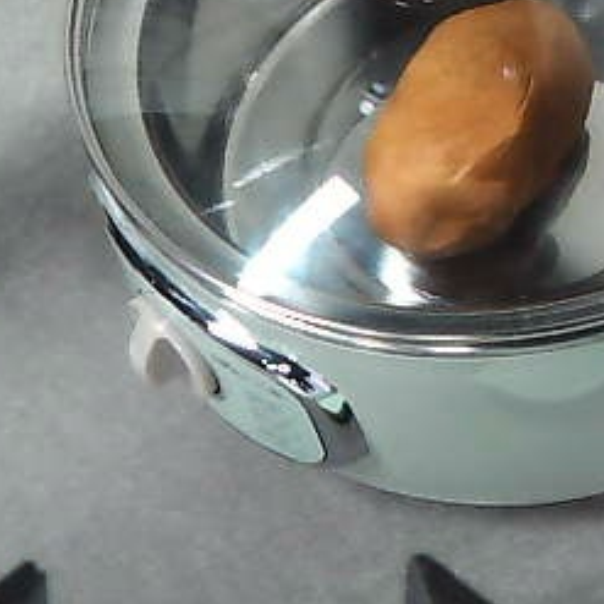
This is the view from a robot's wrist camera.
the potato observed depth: 13.0 inches
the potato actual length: 3.5 inches
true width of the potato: 2.3 inches
